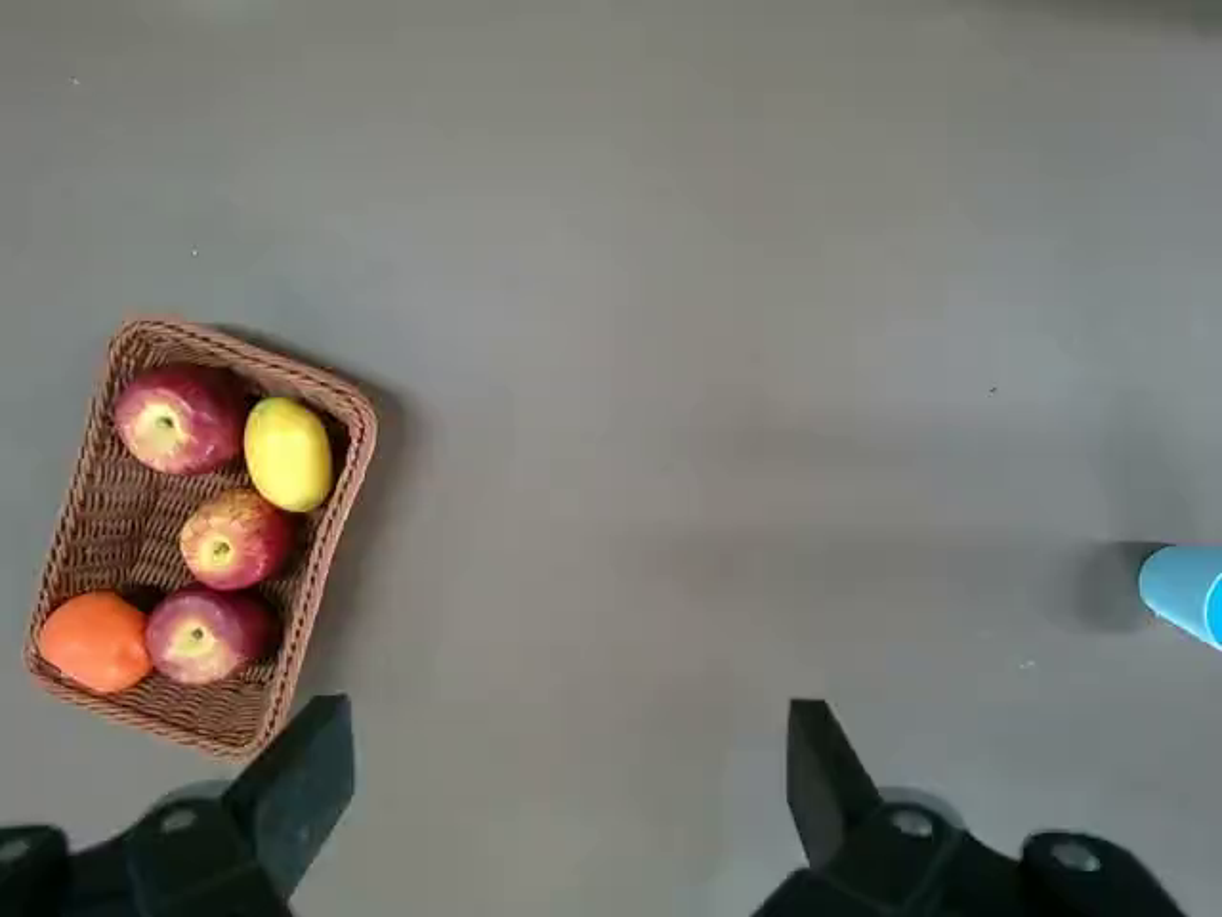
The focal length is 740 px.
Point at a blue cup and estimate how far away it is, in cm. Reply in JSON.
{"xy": [1177, 581], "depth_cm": 53.9}
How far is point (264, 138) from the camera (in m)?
0.554
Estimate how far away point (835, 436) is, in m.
0.578
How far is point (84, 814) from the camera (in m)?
0.616
